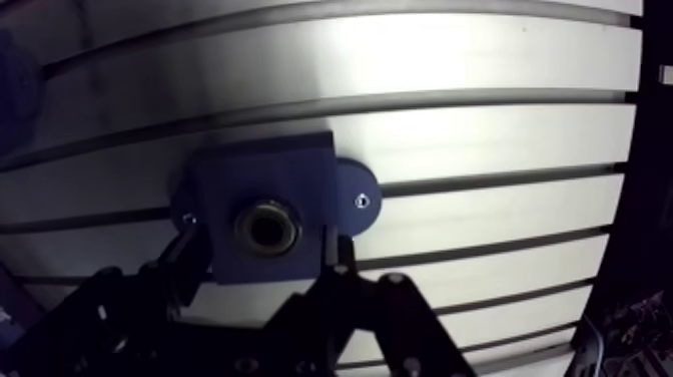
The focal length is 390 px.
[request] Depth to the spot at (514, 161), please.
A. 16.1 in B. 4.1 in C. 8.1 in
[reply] C.
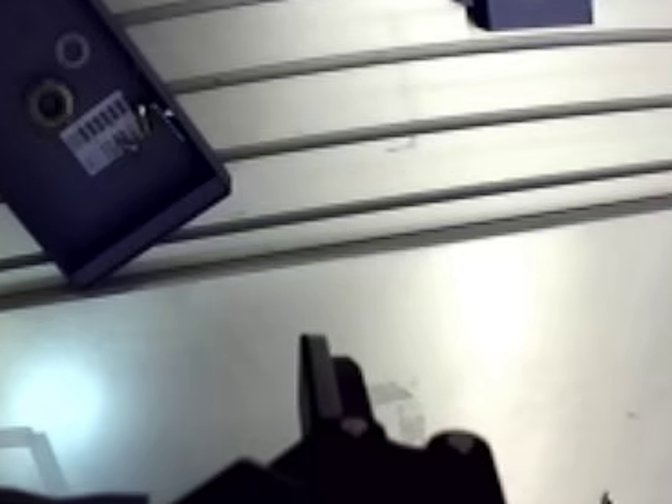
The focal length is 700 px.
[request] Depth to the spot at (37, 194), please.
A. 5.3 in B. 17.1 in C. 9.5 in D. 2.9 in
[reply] B.
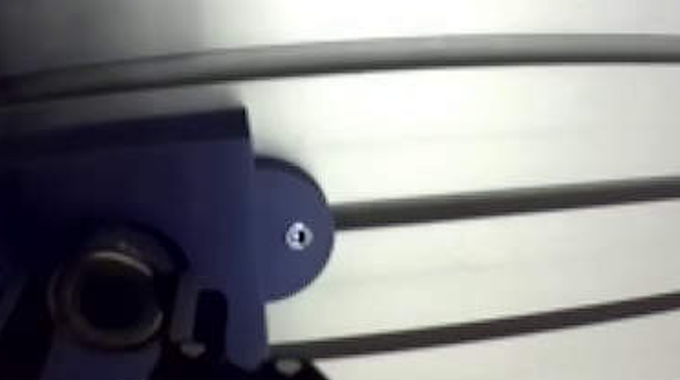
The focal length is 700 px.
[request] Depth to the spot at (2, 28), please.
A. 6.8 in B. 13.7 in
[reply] A.
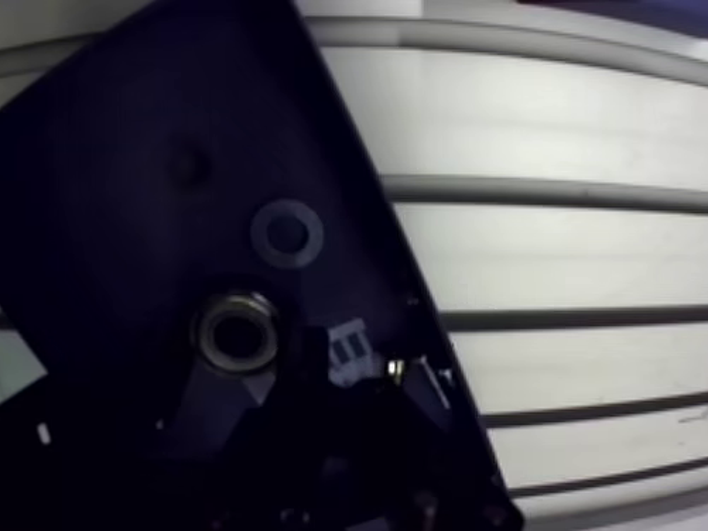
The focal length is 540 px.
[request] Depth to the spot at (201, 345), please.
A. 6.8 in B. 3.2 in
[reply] A.
